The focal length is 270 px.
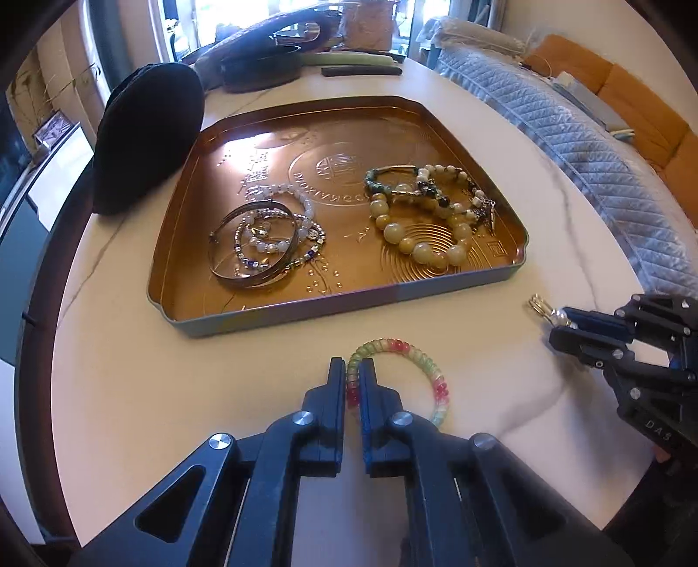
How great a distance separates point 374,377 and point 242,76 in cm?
46.4

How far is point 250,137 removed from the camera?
23.5 centimetres

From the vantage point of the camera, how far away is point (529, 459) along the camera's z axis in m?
0.106

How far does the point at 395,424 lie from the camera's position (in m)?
0.076

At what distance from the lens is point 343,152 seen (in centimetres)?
21.9

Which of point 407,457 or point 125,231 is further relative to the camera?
point 125,231

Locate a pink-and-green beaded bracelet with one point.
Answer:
(403,377)

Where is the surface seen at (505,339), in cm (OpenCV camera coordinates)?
(9.3, 2.6, 14.1)

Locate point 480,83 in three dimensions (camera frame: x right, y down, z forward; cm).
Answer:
(59.8, -97.7, 83.4)

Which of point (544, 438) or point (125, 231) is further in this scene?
point (125, 231)

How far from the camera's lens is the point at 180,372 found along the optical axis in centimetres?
12.5

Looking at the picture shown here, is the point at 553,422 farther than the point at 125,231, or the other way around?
the point at 125,231

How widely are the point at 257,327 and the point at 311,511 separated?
10.2 centimetres

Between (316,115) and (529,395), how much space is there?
12.86 inches

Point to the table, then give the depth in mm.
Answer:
[131,384], 118 mm

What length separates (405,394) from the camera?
127 mm

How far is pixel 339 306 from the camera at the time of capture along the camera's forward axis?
0.457ft

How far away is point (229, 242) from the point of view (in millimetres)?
165

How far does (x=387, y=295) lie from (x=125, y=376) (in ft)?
0.563
